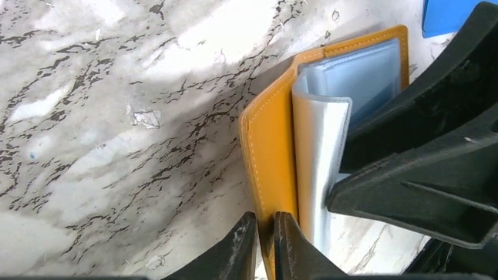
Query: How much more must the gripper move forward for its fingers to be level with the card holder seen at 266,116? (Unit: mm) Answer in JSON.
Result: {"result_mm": 21}
